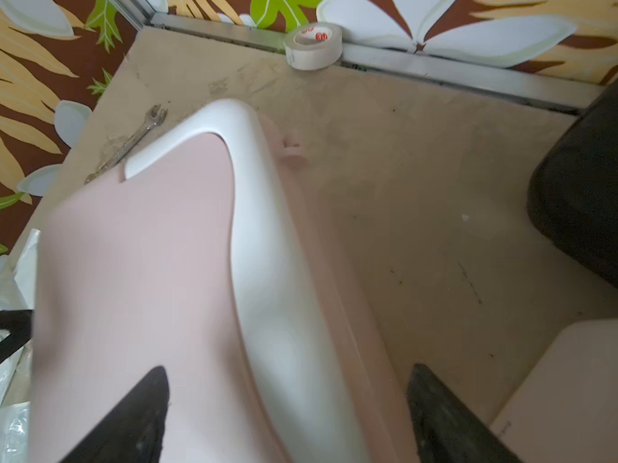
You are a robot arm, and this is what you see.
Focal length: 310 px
> I need the width of the tape roll.
Options: 35.5 centimetres | 6.2 centimetres | 11.0 centimetres | 19.8 centimetres
6.2 centimetres
